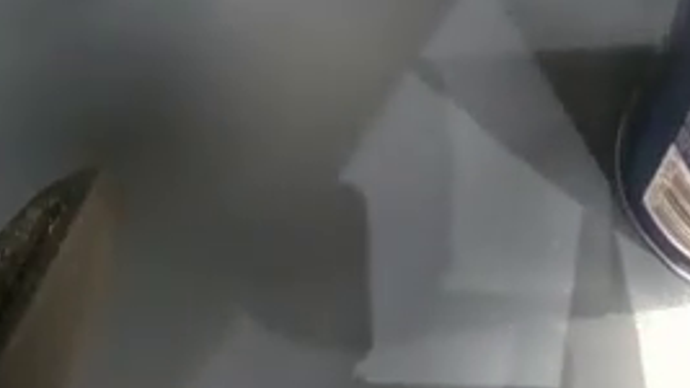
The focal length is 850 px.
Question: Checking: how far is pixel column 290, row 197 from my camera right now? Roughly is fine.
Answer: The camera is 21 cm from pixel column 290, row 197.

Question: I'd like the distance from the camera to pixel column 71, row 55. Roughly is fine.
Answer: 23 cm from the camera.

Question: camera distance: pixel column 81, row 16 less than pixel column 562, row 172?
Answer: no

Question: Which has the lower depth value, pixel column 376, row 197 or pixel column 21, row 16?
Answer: Pixel column 376, row 197 is closer.

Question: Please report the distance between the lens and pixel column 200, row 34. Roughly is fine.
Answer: Somewhere near 23 cm.

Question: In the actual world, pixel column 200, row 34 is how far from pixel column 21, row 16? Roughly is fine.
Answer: The distance is about 5 cm.

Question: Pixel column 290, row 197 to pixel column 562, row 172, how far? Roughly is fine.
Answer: Straight line: 7 cm.

